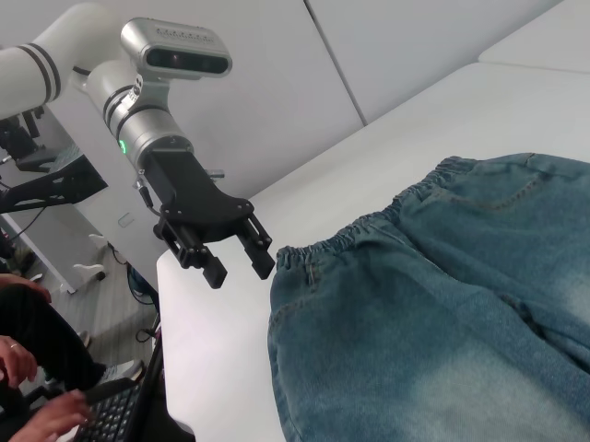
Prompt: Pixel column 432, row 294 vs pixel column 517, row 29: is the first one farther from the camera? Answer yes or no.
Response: no

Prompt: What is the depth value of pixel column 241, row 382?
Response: approx. 50.9 centimeters

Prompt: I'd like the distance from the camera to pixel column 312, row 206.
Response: approx. 74.3 centimeters

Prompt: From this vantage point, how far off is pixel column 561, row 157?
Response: approx. 53.5 centimeters

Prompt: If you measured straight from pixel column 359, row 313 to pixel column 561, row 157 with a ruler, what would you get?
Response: approx. 24.5 centimeters

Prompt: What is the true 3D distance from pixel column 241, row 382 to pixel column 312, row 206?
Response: approx. 29.6 centimeters

